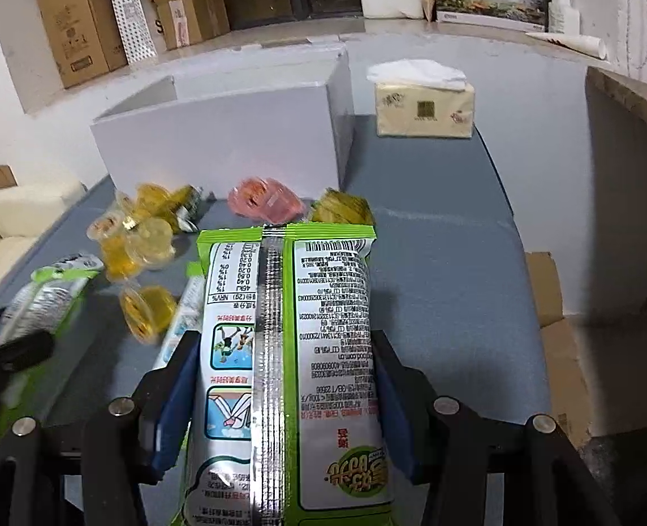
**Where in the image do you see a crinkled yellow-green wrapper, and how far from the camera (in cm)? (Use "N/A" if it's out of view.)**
[340, 206], 27 centimetres

